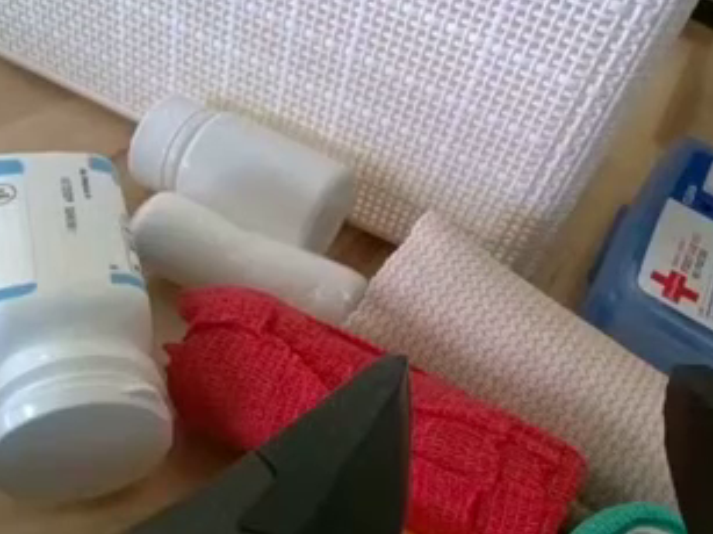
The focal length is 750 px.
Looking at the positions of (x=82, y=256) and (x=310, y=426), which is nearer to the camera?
(x=310, y=426)

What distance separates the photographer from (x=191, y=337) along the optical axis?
0.220 m

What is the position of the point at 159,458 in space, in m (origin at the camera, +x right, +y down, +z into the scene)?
(-0.048, 0.048, 0.199)

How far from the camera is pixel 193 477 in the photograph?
0.221 metres

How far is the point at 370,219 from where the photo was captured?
32.0 centimetres

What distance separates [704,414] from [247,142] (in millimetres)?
212

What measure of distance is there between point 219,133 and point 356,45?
0.188 ft

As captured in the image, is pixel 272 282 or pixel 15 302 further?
pixel 272 282

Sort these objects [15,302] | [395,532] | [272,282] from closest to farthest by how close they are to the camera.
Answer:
[395,532], [15,302], [272,282]

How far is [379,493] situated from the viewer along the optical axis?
8.5cm

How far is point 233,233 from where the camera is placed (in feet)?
0.824

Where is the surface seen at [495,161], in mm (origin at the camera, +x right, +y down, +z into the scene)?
(51, -39, 271)

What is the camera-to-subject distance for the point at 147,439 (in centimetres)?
19.2

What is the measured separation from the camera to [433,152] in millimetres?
281

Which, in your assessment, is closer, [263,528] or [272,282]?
[263,528]

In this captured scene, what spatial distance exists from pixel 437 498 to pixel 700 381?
10.4 centimetres

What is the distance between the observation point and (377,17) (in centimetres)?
25.6

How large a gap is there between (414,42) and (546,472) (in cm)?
14.9

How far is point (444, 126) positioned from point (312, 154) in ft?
0.160

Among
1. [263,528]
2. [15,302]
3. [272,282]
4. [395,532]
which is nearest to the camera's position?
[263,528]

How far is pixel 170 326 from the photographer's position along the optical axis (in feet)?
0.843

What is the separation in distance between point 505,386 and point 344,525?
14.9cm

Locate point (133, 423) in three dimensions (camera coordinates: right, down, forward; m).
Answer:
(-0.051, 0.037, 0.186)
